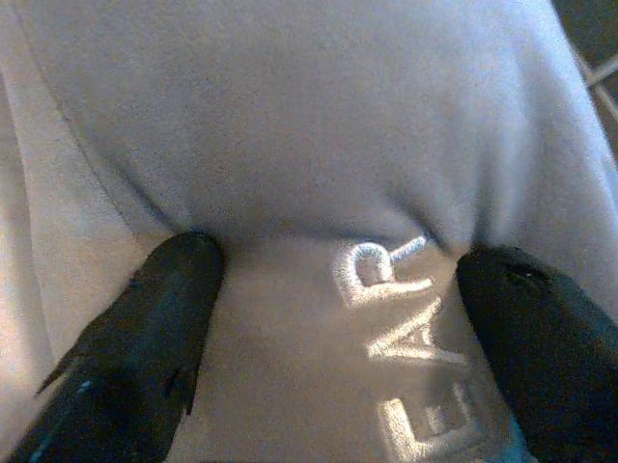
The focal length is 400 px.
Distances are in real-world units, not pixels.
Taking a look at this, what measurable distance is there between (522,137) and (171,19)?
3.09 inches

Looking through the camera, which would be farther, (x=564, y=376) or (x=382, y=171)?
(x=382, y=171)

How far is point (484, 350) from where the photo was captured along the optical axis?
89 mm

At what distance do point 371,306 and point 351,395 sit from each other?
2.0cm

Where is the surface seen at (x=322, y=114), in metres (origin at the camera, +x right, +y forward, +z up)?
(0.002, 0.080, 0.024)

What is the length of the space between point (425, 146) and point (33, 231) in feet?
0.300

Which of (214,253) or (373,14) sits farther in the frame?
(214,253)

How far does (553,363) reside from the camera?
68mm

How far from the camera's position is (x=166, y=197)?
0.297 feet

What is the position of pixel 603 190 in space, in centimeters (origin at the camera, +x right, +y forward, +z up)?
(6.8, 9.2, 1.0)

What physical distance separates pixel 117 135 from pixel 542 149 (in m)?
0.095

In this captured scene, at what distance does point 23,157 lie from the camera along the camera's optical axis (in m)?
0.088

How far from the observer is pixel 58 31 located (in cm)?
7.6

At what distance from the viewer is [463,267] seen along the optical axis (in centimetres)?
9.8

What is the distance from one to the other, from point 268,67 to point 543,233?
0.076 meters

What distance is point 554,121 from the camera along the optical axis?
91mm

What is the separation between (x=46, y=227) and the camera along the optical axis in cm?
9.2

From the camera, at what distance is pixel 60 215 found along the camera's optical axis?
91mm

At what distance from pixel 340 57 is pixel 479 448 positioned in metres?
0.082

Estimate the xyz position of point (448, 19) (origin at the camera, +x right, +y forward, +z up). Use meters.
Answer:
(0.027, 0.077, 0.042)
